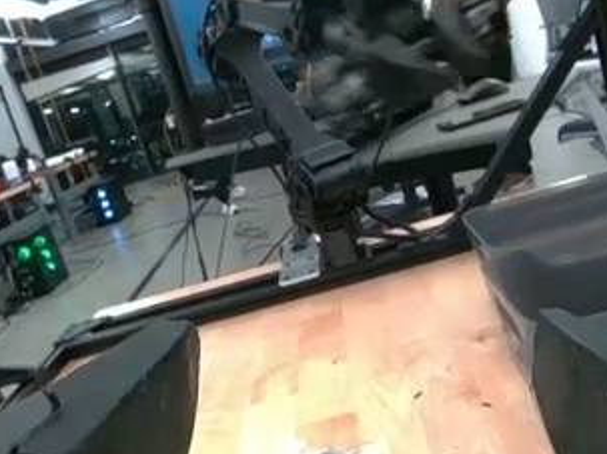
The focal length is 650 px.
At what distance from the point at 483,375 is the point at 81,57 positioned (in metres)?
5.394

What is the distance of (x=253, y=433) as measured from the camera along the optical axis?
0.511 m

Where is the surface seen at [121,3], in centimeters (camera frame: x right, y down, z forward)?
(-150.7, -185.5, 532.6)

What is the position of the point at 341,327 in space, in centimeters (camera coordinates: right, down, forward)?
(3.8, 10.1, 65.5)

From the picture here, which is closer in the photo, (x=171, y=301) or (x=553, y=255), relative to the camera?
(x=553, y=255)

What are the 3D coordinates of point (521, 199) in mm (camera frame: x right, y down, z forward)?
(212, -27, 630)

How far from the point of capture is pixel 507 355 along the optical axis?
509mm

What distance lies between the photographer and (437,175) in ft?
3.715

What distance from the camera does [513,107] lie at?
46.75 inches

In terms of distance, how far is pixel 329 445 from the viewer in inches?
18.34

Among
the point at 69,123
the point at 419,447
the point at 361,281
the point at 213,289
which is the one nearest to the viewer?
the point at 419,447

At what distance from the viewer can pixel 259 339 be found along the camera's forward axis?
69.0 cm

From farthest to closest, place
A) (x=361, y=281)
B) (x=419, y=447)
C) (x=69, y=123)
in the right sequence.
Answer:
1. (x=69, y=123)
2. (x=361, y=281)
3. (x=419, y=447)

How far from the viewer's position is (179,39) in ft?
4.127

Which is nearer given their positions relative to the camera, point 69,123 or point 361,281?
point 361,281

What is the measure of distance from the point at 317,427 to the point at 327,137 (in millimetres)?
386

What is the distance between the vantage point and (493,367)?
1.638 feet

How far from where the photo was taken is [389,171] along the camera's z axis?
112.8 centimetres

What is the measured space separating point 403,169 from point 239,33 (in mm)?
409

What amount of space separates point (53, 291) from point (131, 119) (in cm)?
157.6

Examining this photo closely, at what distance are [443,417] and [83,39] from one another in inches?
214.73

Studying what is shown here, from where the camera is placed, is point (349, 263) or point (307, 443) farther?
point (349, 263)

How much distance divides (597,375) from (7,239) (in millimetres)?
4913
